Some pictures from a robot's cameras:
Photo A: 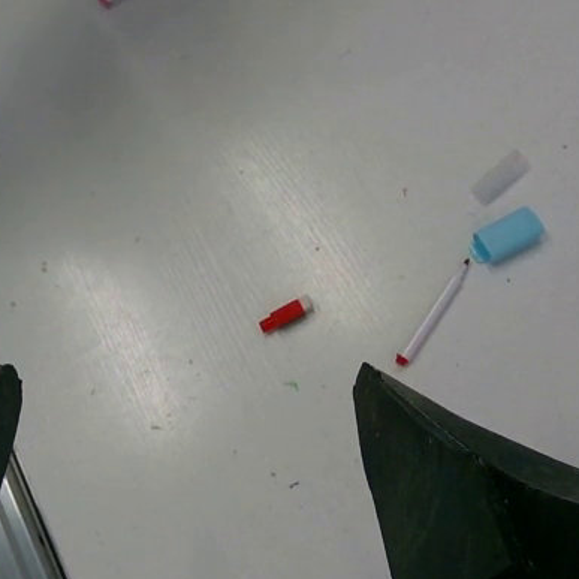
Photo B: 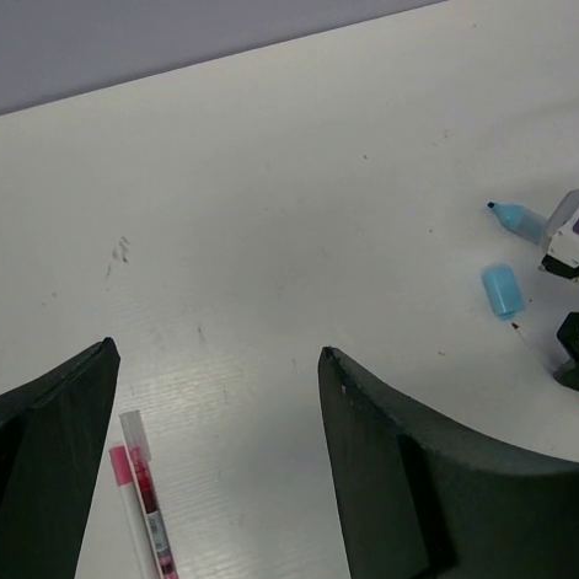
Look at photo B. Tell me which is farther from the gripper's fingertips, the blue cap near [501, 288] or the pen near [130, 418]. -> the blue cap
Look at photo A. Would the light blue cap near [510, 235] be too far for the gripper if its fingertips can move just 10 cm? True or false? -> true
